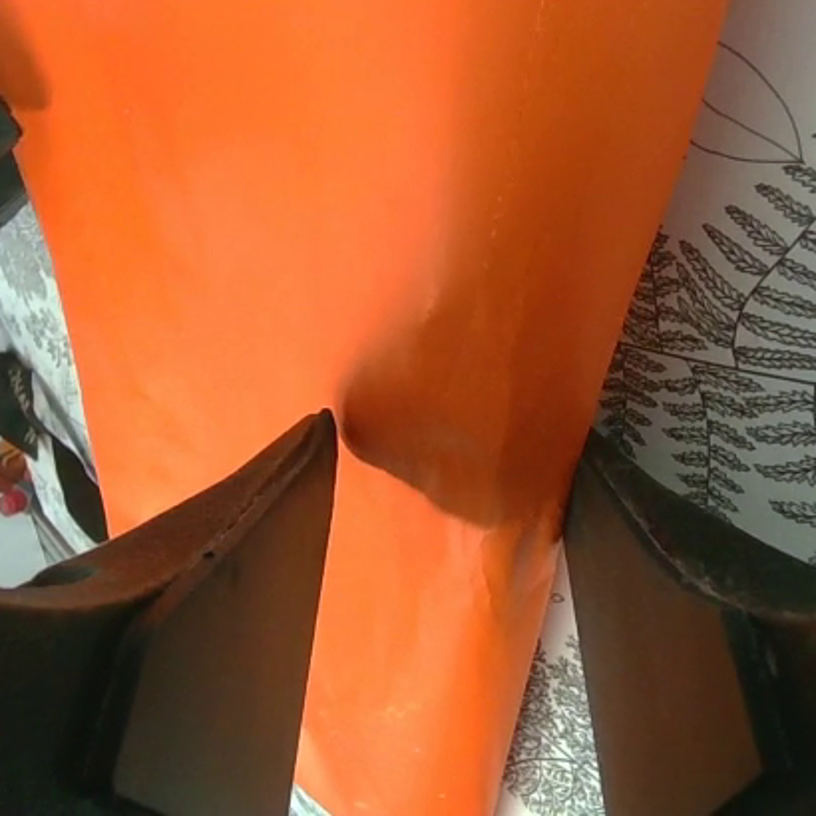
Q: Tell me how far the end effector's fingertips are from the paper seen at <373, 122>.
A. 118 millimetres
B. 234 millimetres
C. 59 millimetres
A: C
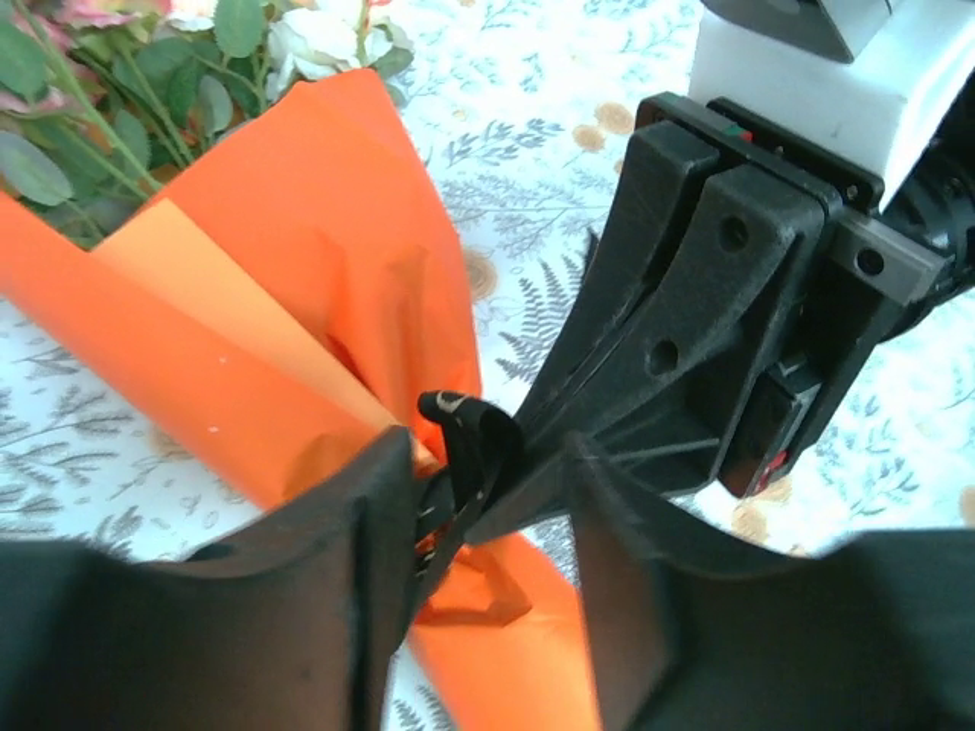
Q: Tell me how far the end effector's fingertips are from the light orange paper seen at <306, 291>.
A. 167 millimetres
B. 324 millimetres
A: A
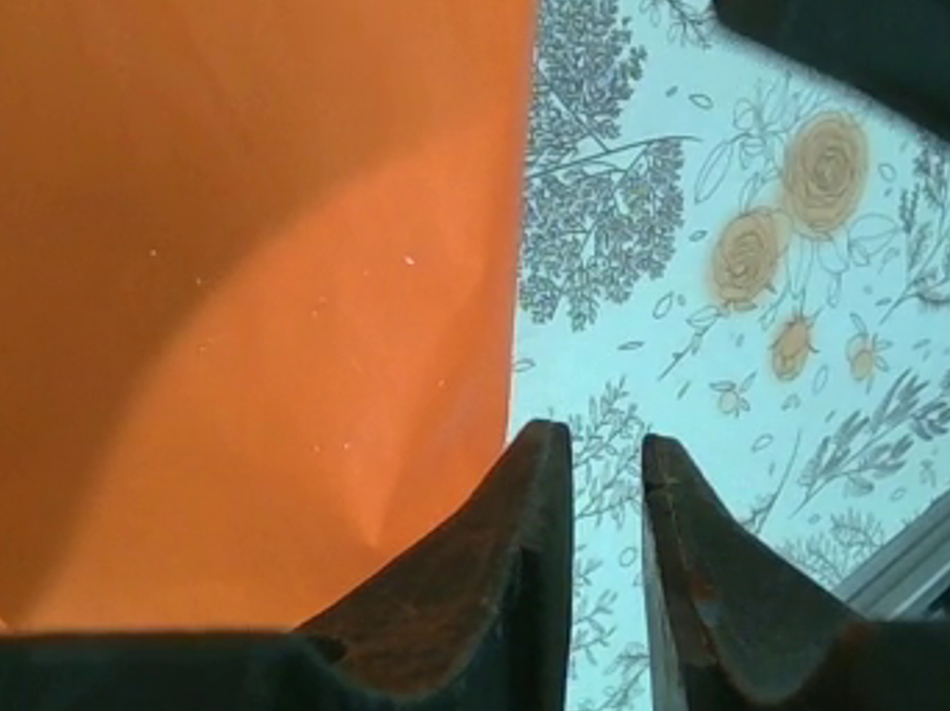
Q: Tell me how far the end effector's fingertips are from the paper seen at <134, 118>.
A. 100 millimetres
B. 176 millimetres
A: A
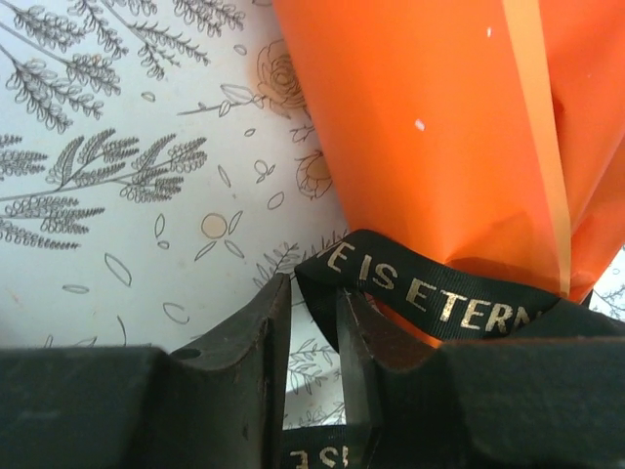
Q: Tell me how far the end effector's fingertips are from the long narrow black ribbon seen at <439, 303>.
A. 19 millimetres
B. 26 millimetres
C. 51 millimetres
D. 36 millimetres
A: C
